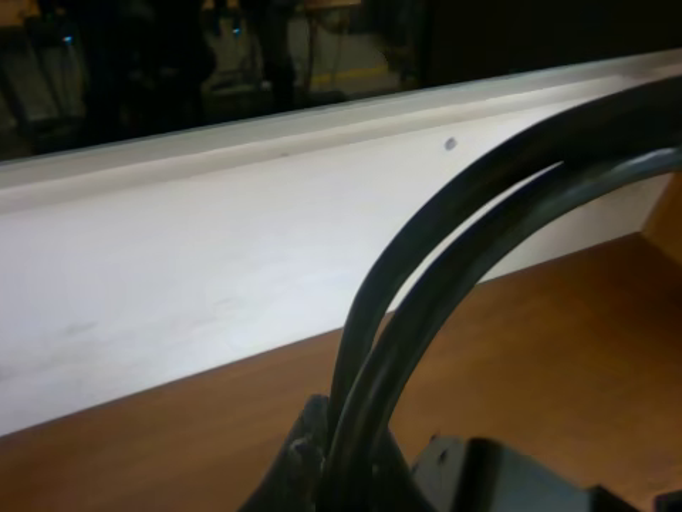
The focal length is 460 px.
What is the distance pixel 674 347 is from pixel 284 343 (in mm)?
683

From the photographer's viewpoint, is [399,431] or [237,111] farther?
[399,431]

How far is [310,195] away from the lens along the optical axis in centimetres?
60.4

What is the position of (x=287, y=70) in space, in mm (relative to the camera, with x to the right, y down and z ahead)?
(-67, -234, 584)

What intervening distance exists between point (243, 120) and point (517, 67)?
43.2 centimetres

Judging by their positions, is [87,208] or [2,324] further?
[2,324]

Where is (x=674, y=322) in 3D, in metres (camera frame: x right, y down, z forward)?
(0.619, 0.123, 0.836)

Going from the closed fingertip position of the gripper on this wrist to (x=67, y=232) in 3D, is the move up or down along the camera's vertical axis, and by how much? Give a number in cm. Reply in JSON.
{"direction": "up", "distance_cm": 6.0}

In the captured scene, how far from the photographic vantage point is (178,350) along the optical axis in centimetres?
69.7

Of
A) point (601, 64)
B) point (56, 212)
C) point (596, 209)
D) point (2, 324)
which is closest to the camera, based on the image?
point (56, 212)

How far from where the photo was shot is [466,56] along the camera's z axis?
657 millimetres

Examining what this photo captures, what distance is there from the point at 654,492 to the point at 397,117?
616 mm

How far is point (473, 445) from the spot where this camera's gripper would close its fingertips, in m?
0.096

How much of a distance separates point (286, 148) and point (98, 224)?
8.94 inches

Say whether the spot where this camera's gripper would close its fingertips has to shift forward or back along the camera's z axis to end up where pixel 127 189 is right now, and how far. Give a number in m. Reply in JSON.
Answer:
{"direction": "forward", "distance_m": 0.410}

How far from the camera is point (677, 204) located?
949mm

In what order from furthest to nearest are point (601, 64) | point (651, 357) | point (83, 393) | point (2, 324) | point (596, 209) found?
point (596, 209)
point (651, 357)
point (601, 64)
point (83, 393)
point (2, 324)

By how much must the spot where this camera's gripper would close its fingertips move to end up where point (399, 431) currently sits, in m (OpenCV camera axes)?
(0.086, 0.226, 0.584)

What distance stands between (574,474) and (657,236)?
2.090ft

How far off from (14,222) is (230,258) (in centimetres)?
23.9

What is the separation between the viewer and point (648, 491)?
61.6cm

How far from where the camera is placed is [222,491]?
61.5 cm

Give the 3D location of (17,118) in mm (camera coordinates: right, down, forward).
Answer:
(-367, -156, 527)

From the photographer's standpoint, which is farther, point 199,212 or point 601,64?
point 601,64

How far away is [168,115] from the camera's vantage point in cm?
57.1

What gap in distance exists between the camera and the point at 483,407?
70.9cm

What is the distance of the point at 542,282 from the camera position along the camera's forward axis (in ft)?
2.981
